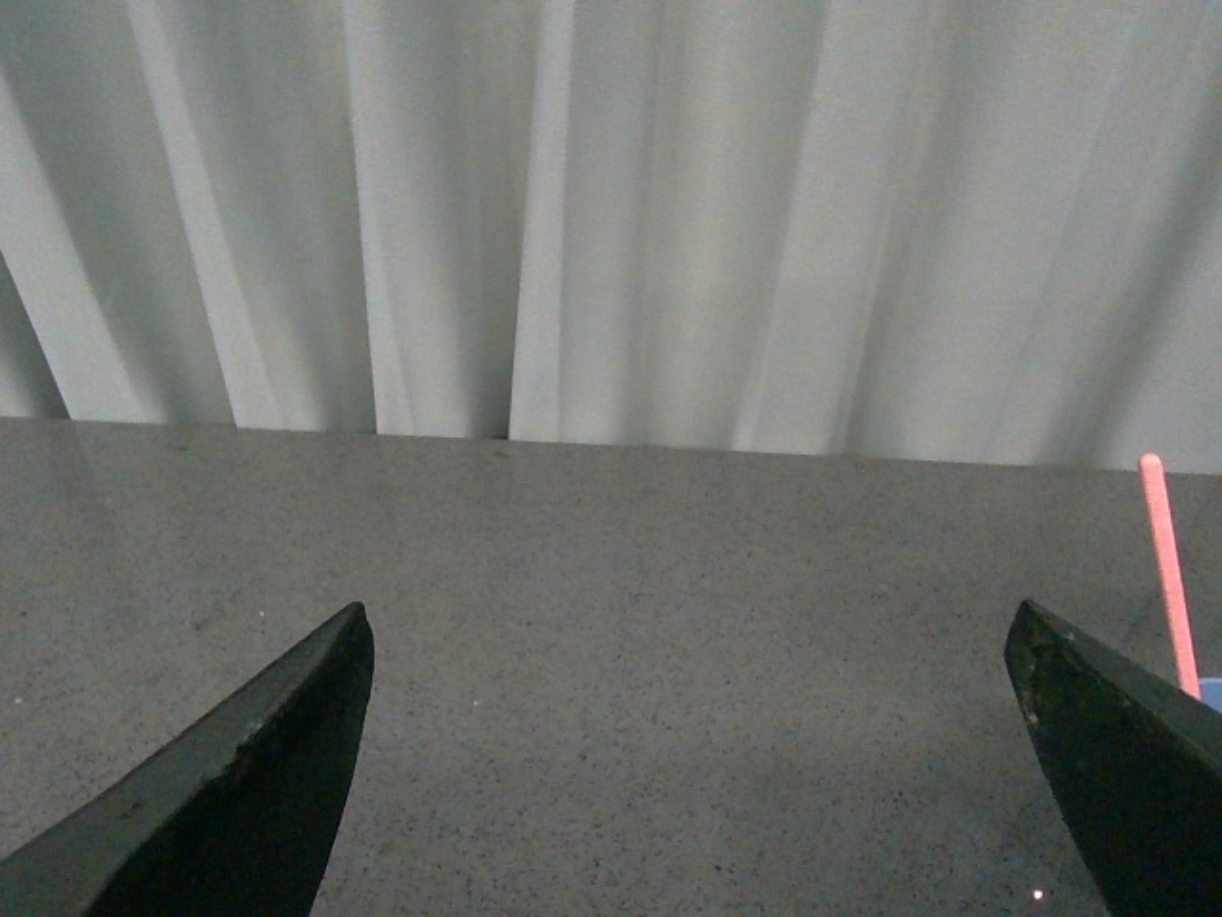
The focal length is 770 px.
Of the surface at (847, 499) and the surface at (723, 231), the surface at (723, 231) is higher.
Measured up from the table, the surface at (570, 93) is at 297 mm.
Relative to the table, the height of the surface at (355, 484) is 0 mm.
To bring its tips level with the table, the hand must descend 270 mm.
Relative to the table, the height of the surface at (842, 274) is 170 mm.
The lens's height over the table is 340 mm.
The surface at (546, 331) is 112 mm above the table.
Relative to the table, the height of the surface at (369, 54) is 320 mm.
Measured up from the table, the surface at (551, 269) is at 167 mm.
